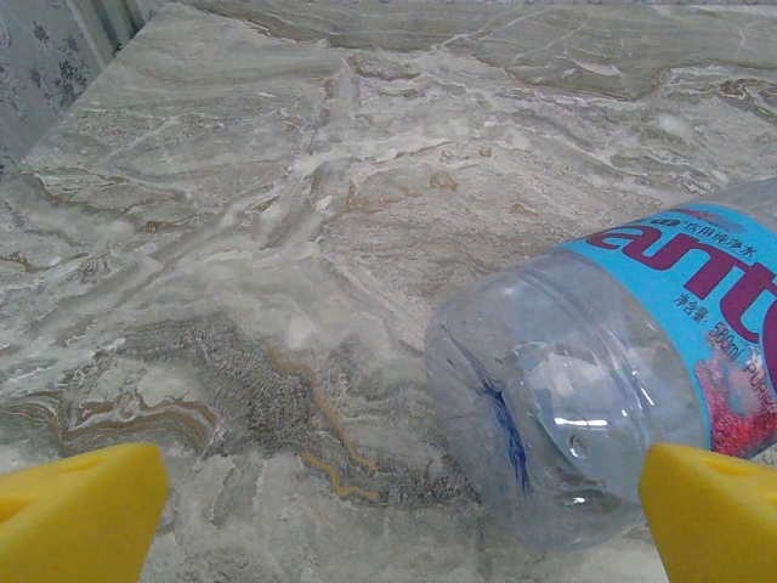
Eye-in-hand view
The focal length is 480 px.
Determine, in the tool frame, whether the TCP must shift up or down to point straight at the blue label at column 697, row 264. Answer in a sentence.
For pointing at the blue label at column 697, row 264, the required vertical shift in gripper coordinates is up.
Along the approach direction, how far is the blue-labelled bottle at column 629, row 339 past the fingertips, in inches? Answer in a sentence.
Moving straight along its axis, the tool tip reaches the level of the blue-labelled bottle at column 629, row 339 after 0.7 inches.
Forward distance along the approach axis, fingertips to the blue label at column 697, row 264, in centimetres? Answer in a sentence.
The remaining forward travel before the fingers are even with the blue label at column 697, row 264 is 3.6 centimetres.
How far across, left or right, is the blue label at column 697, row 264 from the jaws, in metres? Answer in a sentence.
The side offset from the fingertips to the blue label at column 697, row 264 works out to 0.070 metres right.
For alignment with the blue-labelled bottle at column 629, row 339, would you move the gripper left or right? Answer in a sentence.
In the photo, the blue-labelled bottle at column 629, row 339 is found to the right of the gripper.
